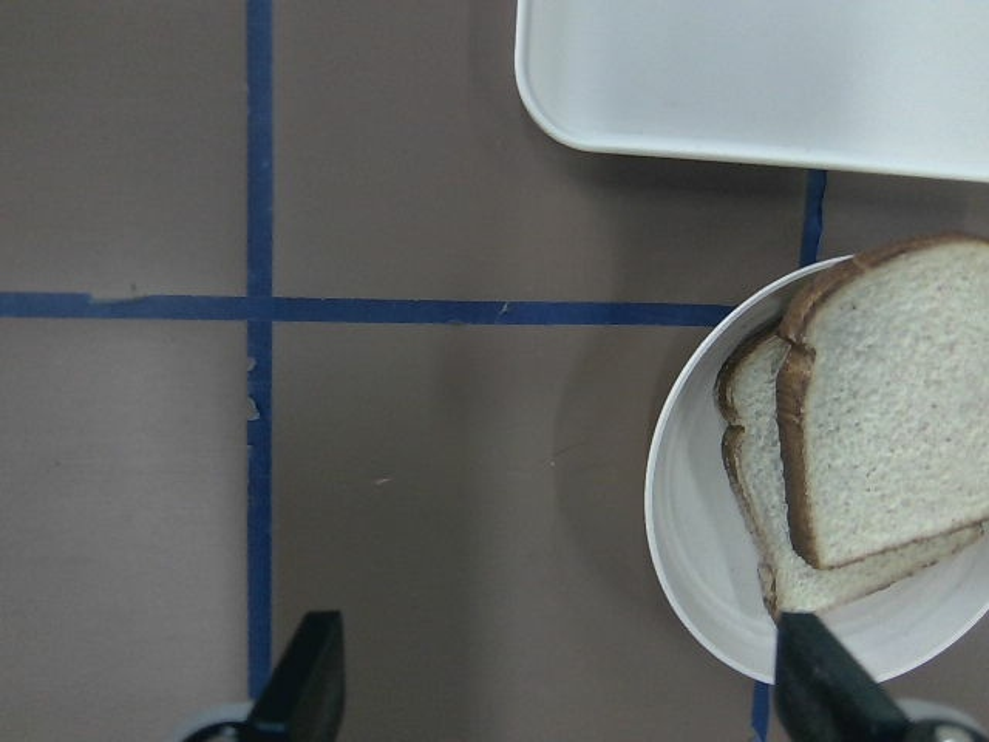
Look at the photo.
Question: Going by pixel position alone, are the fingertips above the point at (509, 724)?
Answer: Yes.

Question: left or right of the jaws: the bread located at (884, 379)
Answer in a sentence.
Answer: With the gripper as reference, the bread located at (884, 379) sits to the right.

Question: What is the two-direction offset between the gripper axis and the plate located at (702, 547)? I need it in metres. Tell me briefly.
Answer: Go 0.073 metres right and 0.031 metres down.

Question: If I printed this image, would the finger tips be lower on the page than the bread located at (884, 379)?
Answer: Yes.

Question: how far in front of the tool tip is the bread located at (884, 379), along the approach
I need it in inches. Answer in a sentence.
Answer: Counting only the direction the gripper points, the bread located at (884, 379) is ahead of the jaw tips by 4.3 inches.

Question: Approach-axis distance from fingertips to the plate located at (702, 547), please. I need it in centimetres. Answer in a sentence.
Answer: Along where the gripper points, the separation between its tips and the plate located at (702, 547) is 13.8 centimetres.

